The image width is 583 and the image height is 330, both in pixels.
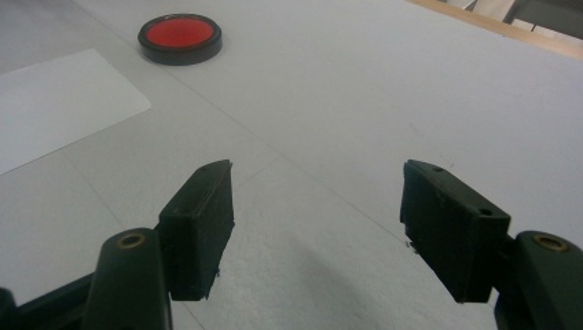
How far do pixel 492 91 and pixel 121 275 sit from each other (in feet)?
0.933

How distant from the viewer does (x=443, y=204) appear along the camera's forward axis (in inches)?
3.02

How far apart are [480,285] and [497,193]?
0.430ft

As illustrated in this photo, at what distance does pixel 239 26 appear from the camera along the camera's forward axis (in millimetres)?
294

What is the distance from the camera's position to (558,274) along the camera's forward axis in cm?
5.4

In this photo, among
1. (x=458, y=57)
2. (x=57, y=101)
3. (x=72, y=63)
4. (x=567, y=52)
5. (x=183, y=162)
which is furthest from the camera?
(x=567, y=52)

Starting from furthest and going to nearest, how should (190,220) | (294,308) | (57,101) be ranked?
(57,101) → (294,308) → (190,220)

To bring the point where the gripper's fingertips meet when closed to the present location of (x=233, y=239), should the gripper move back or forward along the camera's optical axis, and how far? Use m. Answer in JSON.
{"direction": "forward", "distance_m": 0.034}

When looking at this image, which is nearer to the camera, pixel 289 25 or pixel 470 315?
pixel 470 315

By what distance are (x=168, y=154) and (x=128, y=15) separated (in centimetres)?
20.3

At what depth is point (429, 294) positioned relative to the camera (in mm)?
134

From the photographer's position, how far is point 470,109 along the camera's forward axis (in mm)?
226

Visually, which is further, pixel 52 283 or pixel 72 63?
pixel 72 63

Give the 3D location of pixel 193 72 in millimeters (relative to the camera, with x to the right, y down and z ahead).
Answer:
(-78, -74, 238)

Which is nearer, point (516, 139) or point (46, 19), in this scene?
point (516, 139)

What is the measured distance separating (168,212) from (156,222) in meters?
0.091

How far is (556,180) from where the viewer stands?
0.600 feet

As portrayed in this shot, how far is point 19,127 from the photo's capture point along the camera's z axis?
18.8cm

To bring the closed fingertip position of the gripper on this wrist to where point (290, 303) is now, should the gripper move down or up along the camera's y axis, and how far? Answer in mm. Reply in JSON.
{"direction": "down", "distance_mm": 53}

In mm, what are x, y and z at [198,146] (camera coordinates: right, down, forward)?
(-57, -11, 186)

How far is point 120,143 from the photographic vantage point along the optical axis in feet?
0.602

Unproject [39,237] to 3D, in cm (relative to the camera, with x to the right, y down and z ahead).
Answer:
(-12.0, 3.5, 14.1)

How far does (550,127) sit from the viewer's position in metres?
0.217

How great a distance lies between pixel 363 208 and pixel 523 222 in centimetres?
8.8

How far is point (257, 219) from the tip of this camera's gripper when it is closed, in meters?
0.054

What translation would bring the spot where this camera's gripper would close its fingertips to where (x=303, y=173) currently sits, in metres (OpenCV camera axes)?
(-0.002, -0.001, 0.064)
